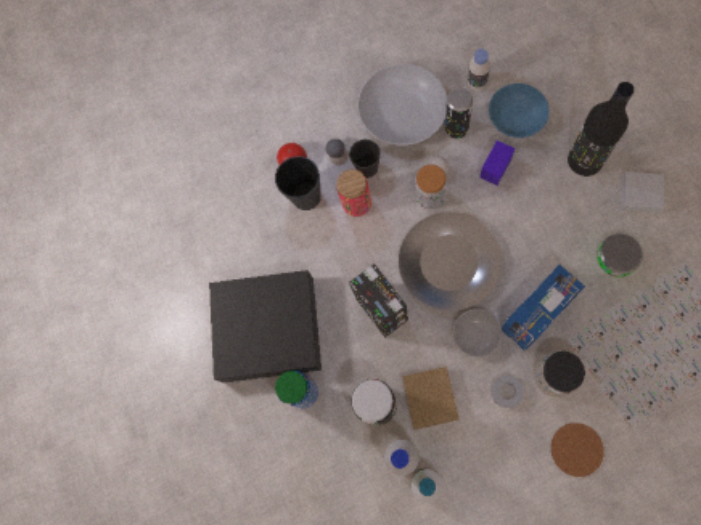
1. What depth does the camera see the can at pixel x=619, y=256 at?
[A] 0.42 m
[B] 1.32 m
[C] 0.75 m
B
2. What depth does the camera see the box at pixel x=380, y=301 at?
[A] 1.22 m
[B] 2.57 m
A
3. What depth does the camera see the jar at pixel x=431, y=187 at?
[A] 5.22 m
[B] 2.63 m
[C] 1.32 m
C
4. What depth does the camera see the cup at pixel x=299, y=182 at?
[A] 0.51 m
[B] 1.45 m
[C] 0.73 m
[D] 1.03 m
B
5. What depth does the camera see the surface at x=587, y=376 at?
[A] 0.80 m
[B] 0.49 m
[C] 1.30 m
C
